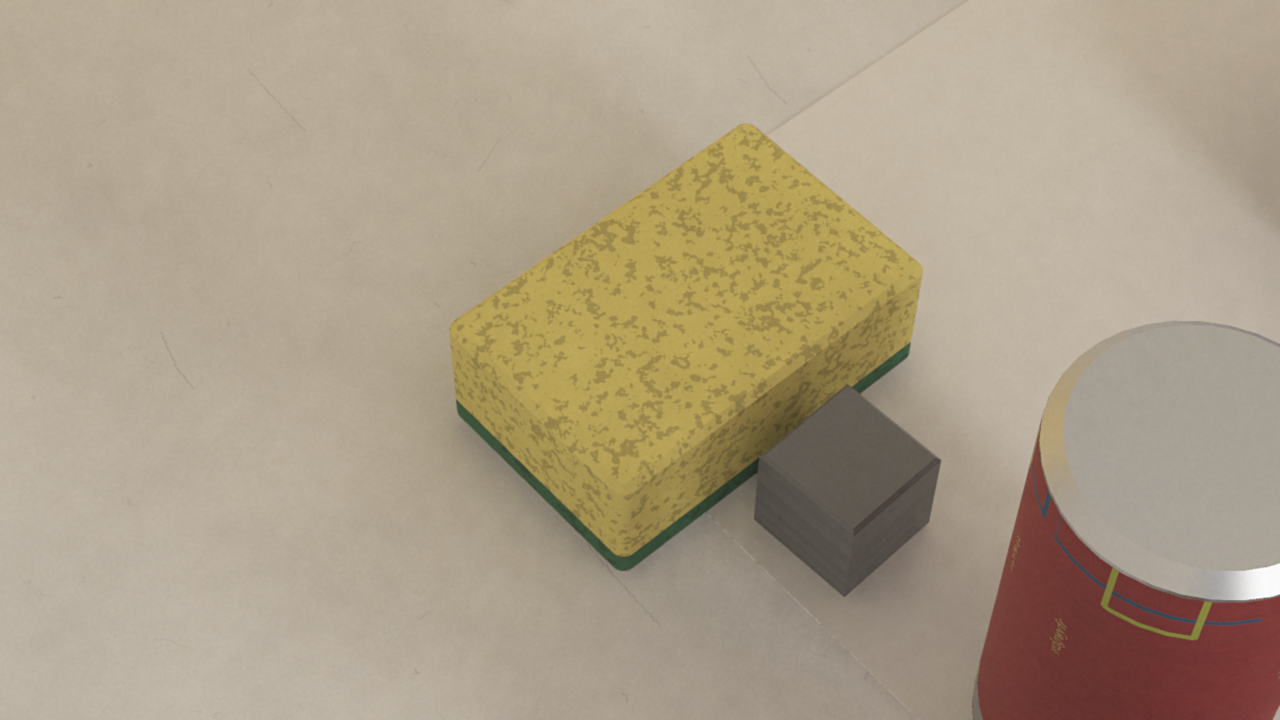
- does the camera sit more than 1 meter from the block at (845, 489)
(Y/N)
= N
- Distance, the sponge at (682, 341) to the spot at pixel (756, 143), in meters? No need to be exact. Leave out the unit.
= 0.07
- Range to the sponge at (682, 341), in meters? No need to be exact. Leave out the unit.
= 0.59
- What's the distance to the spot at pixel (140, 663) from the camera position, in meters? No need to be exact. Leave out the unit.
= 0.58
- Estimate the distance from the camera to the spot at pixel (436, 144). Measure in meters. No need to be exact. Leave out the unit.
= 0.68
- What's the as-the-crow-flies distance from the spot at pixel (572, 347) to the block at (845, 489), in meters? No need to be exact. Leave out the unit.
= 0.08
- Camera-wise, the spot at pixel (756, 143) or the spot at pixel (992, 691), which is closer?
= spot at pixel (992, 691)
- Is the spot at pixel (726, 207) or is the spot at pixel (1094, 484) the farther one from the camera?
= spot at pixel (726, 207)
